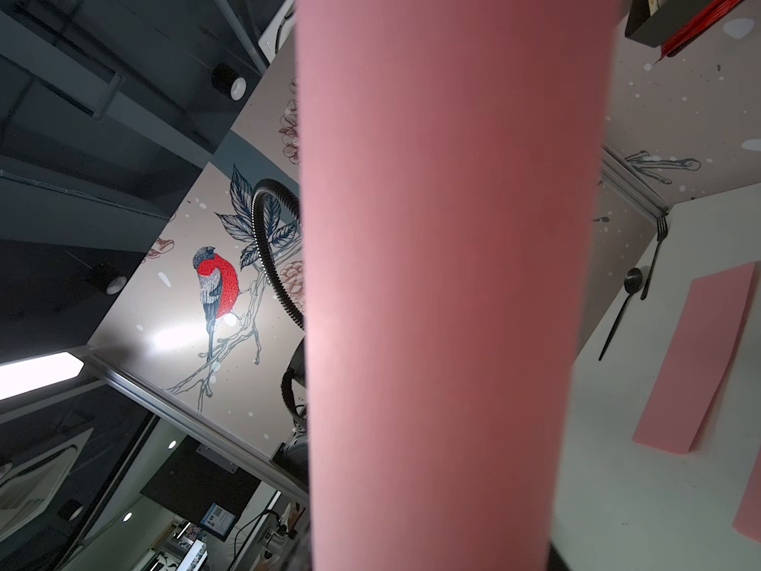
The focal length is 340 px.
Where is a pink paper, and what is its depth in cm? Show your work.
Location: (706, 333)
Opposite edges: (662, 450), (731, 268)
Apparent size = √((731 − 662)² + (450 − 268)²) = 195 px
Real size ≈ 30.4 cm
Depth = focal length × real size / apparent size = 340 × 30.4 / 195 = 53.0 cm
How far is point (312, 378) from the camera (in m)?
0.065
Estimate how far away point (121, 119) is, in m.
2.092
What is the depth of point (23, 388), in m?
0.577
